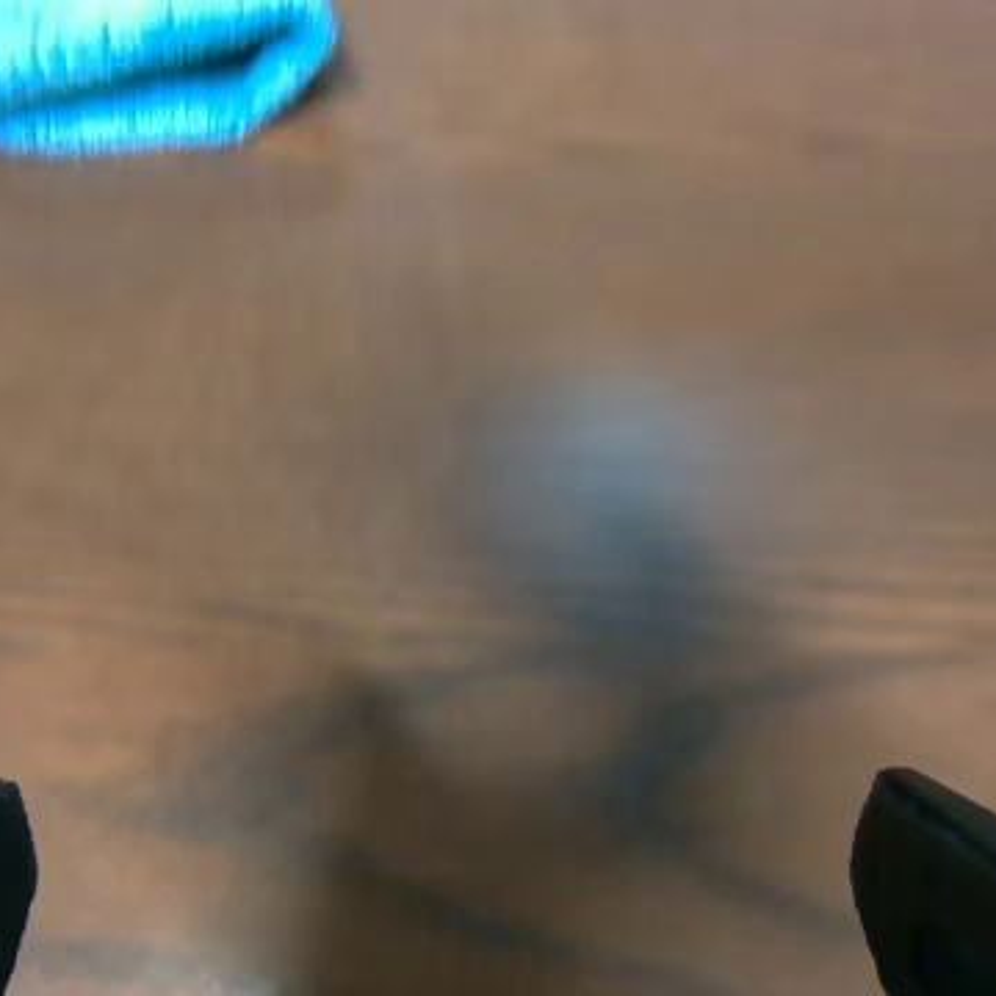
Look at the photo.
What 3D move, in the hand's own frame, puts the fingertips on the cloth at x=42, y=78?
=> 12.3 centimeters left, 6.8 centimeters up, 24.4 centimeters forward.
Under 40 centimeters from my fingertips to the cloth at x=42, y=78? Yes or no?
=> Yes.
